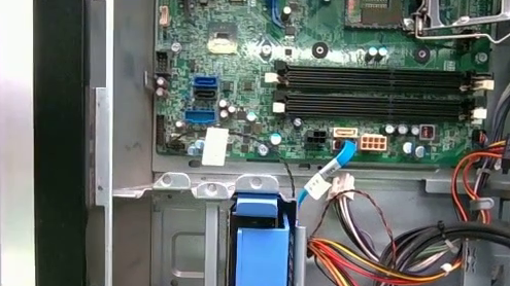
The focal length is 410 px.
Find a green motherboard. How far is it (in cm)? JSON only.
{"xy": [287, 45], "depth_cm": 30.1}
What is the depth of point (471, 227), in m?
0.259
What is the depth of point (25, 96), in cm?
32.1
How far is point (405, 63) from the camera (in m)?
0.301
